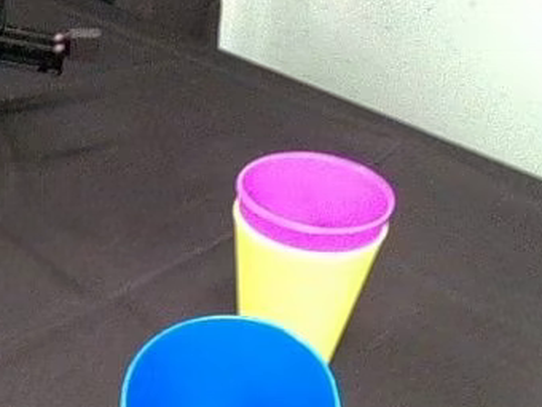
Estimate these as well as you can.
- Which is more close to camera, the yellow-green cup located at x=302, y=296 or pixel x=91, y=99? Answer in JSON.
- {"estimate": "yellow-green cup located at x=302, y=296"}
- Which is more close to camera, pixel x=66, y=185 or the purple cup located at x=316, y=201? Answer in JSON.
- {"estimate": "purple cup located at x=316, y=201"}
- Relative to the camera, is pixel x=88, y=190 farther off than pixel x=302, y=71? Answer in JSON.
- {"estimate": false}
- Along the viewing direction, how far away is pixel x=187, y=230 (m)? A rough figure will do. Answer in JSON.
- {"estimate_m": 0.39}
- Give me the range from the camera to pixel x=520, y=221. In m, please. A rough figure will do. Answer in JSON.
- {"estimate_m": 0.45}
